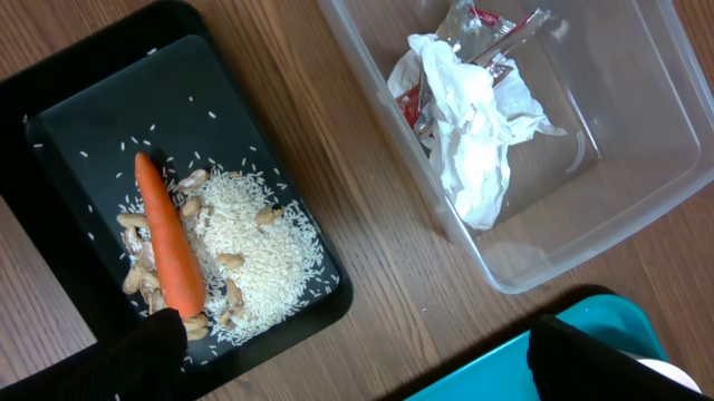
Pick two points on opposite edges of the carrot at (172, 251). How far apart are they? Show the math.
Physical size ≈ 13.3 cm
Endpoints: (145, 155), (191, 316)
Size in the image = √((191 - 145)² + (316 - 155)²) = 167 px
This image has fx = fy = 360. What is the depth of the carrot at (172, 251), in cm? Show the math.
Distance = focal length × physical size / size in the image = 360 × 13.3 / 167 = 28.7 cm
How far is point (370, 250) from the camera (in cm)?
31.9
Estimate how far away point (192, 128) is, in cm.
29.8
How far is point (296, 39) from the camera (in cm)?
30.2
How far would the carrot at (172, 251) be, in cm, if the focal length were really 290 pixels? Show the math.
Distance = focal length × physical size / size in the image = 290 × 13.3 / 167 = 23.1 cm
